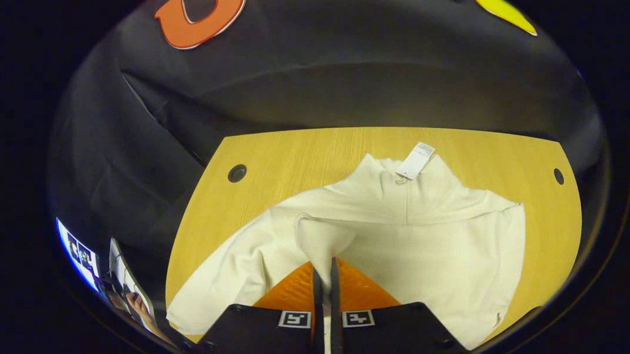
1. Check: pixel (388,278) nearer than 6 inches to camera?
Nope.
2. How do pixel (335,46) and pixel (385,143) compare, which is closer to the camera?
Looks like pixel (335,46).
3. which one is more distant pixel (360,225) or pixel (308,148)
Pixel (308,148) is the more distant one.
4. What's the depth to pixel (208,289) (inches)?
That's 10.8 inches.
